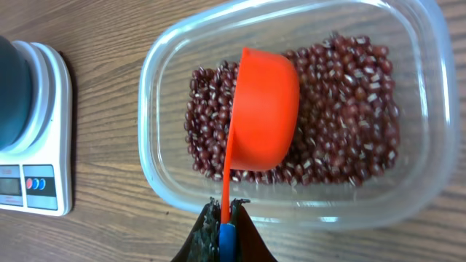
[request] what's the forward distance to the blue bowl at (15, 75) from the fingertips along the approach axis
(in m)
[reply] Approximately 0.175 m
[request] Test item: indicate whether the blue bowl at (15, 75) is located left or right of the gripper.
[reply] Left
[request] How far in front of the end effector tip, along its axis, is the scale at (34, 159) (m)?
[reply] Approximately 0.175 m
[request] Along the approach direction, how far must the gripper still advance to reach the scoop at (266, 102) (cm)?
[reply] Approximately 2.9 cm
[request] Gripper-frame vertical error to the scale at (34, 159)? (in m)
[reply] Down: 0.082 m
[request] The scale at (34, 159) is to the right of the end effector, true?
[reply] No
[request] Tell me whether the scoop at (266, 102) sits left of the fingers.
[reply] No
